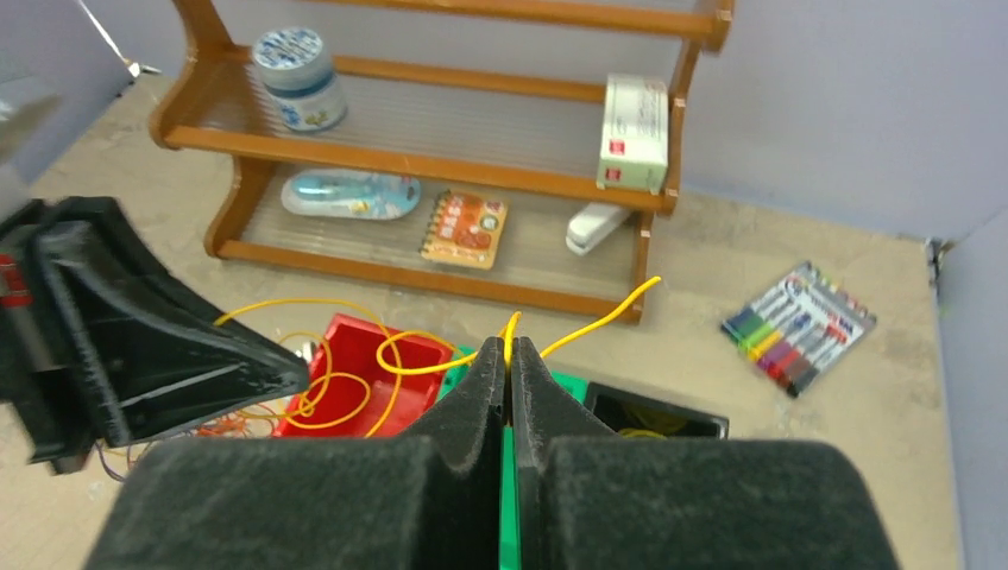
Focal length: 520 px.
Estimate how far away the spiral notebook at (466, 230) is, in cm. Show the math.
True span ≈ 8.3 cm
Endpoints: (431, 221), (500, 239)
Span in the image = sqrt((500 - 431)^2 + (239 - 221)^2) = 71 px
Depth = focal length * true span / span in the image = 520 * 8.3 / 71 = 60.8 cm
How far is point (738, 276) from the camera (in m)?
0.587
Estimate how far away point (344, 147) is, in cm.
48.1
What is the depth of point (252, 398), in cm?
25.2
